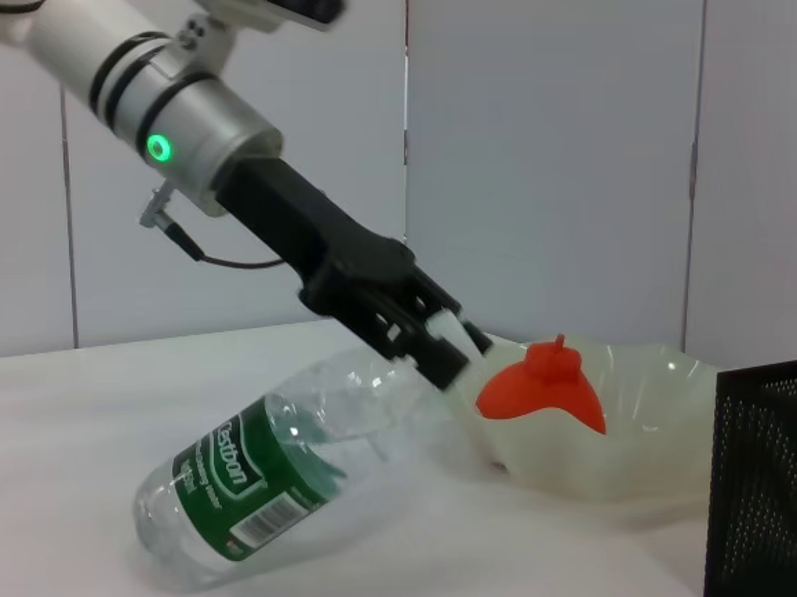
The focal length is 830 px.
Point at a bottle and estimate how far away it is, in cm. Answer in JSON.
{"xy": [315, 437], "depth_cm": 38.3}
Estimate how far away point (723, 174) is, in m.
0.698
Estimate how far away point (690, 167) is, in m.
0.725
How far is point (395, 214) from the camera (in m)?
1.055
